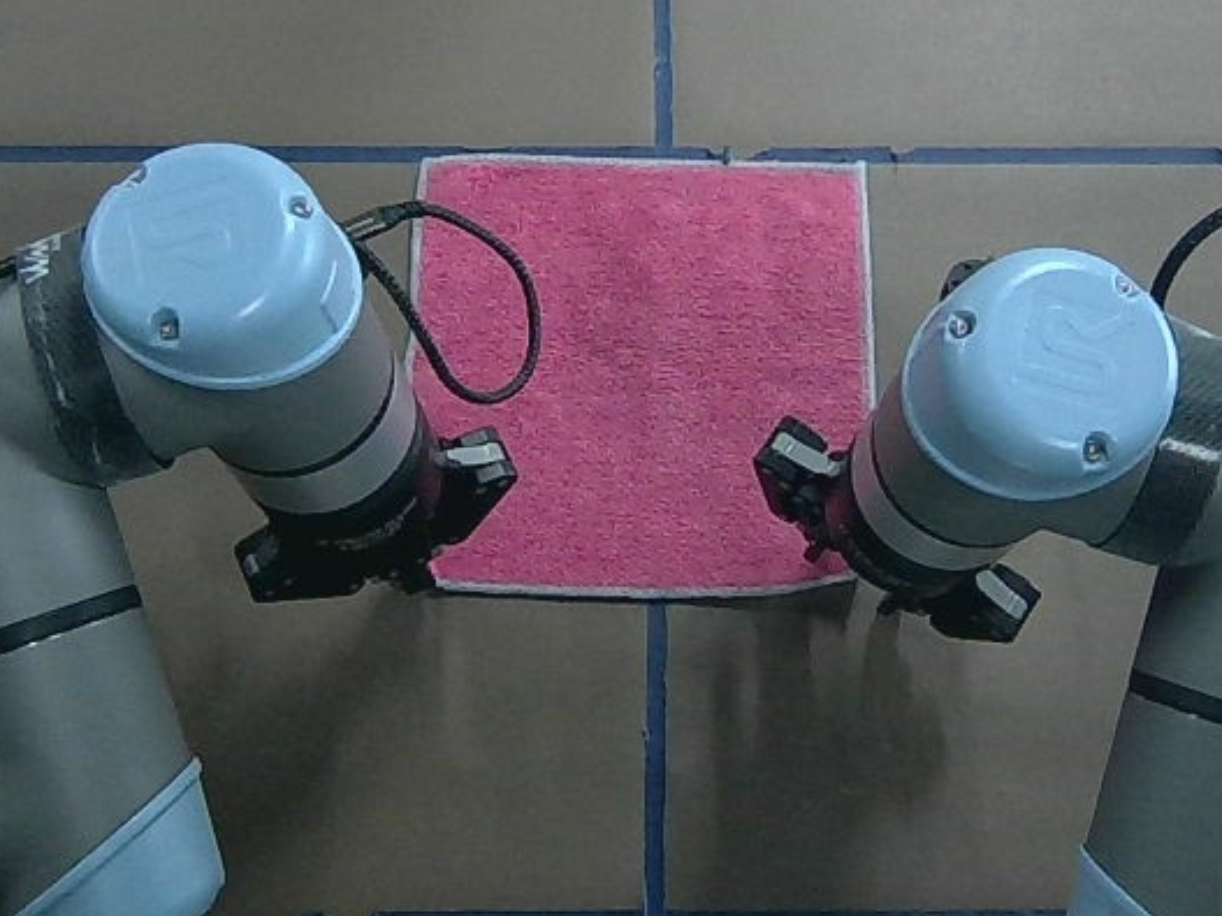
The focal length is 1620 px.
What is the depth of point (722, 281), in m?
0.868
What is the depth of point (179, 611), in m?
0.805
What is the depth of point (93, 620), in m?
0.511
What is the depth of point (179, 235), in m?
0.492
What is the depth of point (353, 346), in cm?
54.0
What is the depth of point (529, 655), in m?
0.798
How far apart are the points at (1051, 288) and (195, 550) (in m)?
0.501
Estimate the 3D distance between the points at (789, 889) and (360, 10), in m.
0.535
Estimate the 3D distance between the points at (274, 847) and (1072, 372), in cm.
47.7
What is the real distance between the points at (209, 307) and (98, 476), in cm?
8.7
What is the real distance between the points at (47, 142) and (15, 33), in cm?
8.0
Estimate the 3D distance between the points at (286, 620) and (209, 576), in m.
0.047
